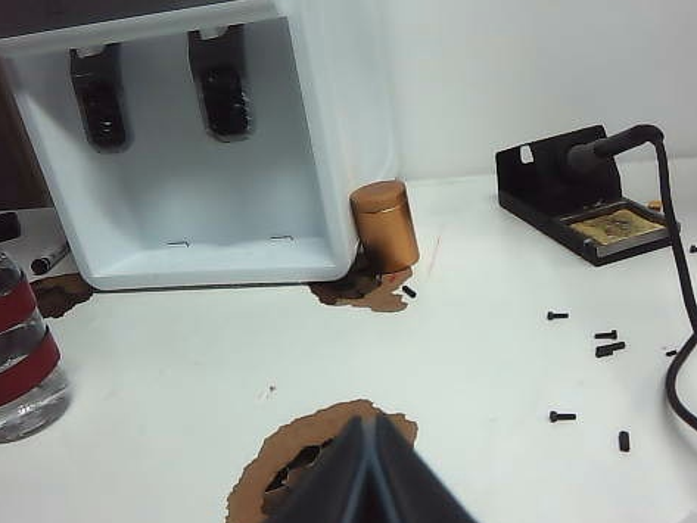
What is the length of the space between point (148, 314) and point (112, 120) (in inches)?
6.31

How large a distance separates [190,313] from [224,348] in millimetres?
75

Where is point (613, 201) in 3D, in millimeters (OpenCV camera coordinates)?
(228, -52, 575)

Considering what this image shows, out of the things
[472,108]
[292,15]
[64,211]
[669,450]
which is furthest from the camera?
[472,108]

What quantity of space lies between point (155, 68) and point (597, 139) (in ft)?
1.205

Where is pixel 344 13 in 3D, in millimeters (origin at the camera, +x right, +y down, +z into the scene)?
(-4, -206, 559)

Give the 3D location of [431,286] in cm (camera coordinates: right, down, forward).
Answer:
(6.6, 2.0, 53.3)

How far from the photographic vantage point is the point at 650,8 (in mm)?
641

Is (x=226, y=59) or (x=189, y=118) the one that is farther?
(x=189, y=118)

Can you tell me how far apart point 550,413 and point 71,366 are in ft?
1.138

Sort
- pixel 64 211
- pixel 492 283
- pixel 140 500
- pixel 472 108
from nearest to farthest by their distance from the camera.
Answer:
pixel 140 500, pixel 492 283, pixel 64 211, pixel 472 108

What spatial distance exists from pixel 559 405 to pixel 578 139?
10.89 inches

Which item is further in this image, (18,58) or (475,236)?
(475,236)

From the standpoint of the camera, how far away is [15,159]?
212.8 cm

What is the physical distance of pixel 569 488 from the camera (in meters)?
0.324

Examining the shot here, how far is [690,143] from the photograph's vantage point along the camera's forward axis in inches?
27.05

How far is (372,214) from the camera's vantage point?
545 mm

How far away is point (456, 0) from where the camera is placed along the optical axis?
2.223 feet

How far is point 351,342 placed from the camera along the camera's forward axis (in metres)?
0.475

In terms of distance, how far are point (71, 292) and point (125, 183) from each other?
4.70 inches

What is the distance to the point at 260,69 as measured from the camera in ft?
1.645

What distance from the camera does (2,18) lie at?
49.8 centimetres

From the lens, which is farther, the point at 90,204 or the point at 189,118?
the point at 90,204
